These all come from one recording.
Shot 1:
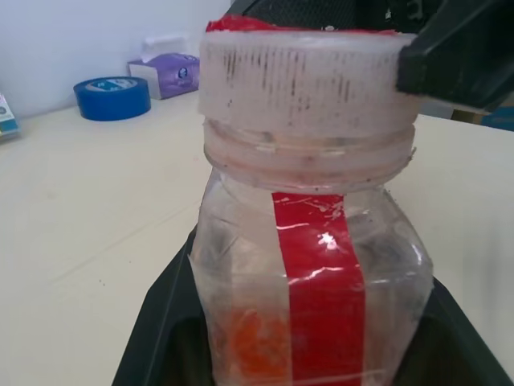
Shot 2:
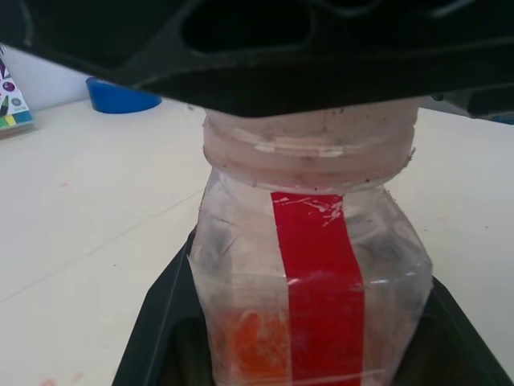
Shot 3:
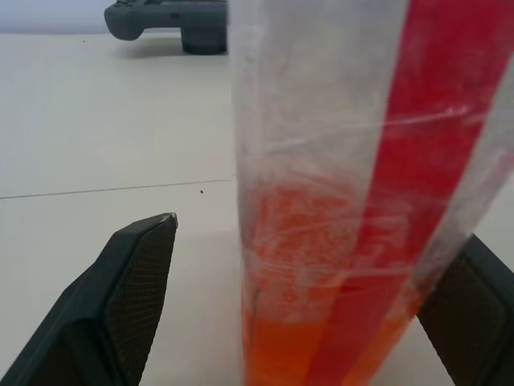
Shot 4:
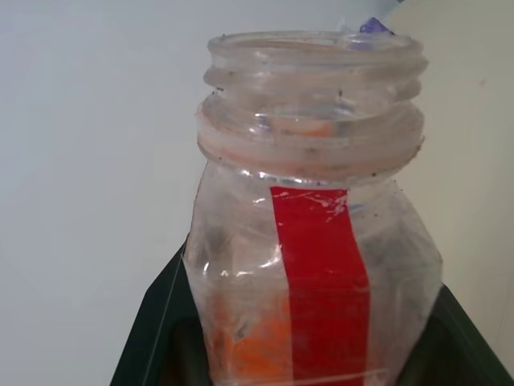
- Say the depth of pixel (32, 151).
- It's roughly 18.3 inches from the lens.
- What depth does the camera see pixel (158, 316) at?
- That's 2.4 inches.
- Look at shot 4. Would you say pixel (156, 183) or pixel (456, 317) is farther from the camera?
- Pixel (156, 183) is deeper.
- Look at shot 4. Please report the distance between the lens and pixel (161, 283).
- That's 2.8 inches.
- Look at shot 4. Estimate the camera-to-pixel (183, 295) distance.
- Looks like 2.6 inches.
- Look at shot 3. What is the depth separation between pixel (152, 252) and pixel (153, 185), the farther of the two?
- 4.8 inches farther.
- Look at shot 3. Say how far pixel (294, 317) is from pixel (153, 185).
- Close to 6.2 inches.
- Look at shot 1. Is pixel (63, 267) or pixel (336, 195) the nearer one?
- I'd say pixel (336, 195).
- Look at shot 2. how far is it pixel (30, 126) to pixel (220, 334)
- 21.5 inches or so.
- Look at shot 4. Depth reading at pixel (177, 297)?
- Estimated at 2.6 inches.
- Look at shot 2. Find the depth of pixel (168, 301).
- I'd say 2.4 inches.
